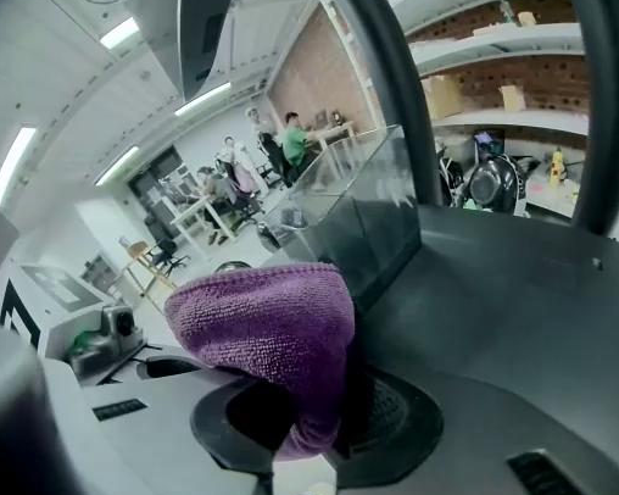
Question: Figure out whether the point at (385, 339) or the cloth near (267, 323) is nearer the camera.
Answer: the cloth near (267, 323)

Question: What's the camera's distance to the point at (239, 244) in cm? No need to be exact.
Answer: 251 cm

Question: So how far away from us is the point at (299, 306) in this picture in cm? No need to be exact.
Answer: 8 cm

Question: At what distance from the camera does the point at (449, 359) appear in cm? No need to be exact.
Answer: 8 cm

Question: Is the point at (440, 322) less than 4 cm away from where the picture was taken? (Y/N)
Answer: N

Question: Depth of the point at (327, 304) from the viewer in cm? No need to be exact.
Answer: 8 cm

